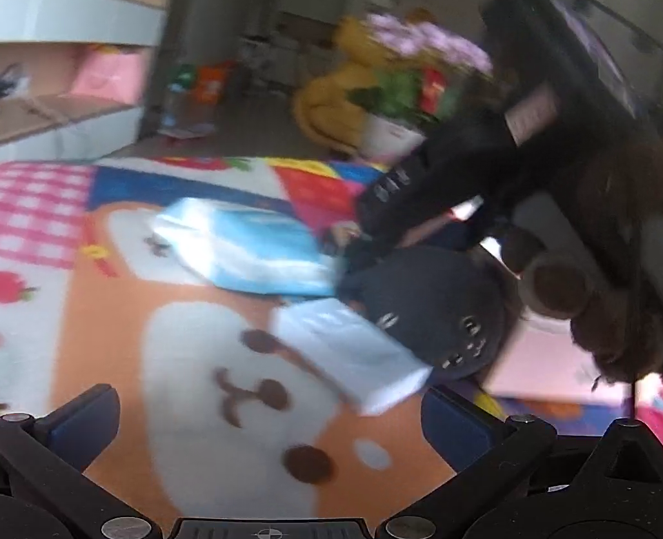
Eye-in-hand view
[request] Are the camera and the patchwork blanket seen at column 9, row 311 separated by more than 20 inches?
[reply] no
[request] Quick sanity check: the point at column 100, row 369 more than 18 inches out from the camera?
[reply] no
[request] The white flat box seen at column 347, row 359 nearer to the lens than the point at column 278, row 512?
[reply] no
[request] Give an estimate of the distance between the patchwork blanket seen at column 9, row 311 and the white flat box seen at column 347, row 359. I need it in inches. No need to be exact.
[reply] 7 inches
